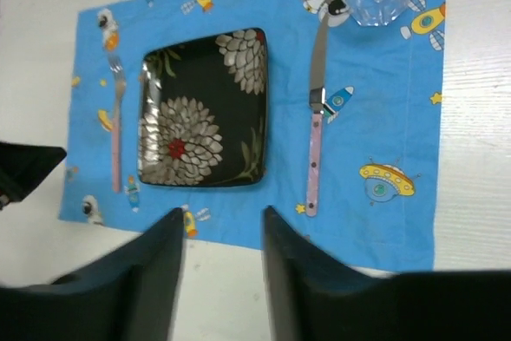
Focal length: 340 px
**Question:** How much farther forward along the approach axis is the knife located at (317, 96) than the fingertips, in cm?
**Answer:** 23.3 centimetres

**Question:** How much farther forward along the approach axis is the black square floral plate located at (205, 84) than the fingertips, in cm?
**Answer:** 29.5 centimetres

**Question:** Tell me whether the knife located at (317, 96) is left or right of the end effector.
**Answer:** Right

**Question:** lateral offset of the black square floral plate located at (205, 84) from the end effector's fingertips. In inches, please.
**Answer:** Left 1.3 inches

